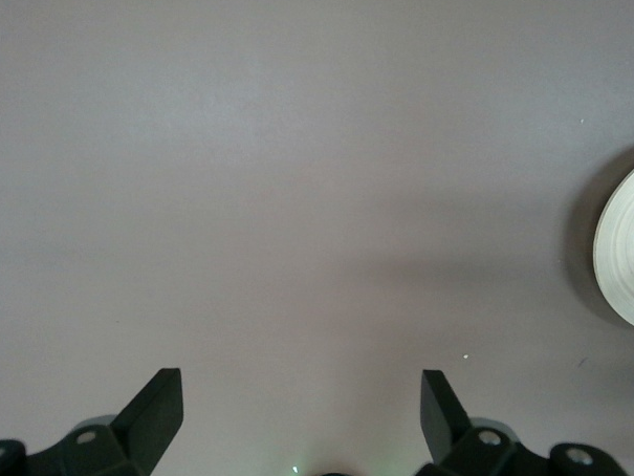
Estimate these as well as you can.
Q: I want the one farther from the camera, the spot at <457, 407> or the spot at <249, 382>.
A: the spot at <249, 382>
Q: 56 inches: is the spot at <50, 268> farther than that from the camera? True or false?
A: false
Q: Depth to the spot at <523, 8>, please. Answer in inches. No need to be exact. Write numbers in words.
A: twenty-one inches
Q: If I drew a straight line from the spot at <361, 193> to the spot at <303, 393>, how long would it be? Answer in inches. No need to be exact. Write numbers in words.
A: fourteen inches
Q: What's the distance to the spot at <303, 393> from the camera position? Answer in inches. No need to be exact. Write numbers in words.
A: twenty-seven inches
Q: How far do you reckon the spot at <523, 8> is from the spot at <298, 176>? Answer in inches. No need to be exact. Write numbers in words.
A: fifteen inches
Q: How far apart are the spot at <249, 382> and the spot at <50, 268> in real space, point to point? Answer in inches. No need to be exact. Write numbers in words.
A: fifteen inches
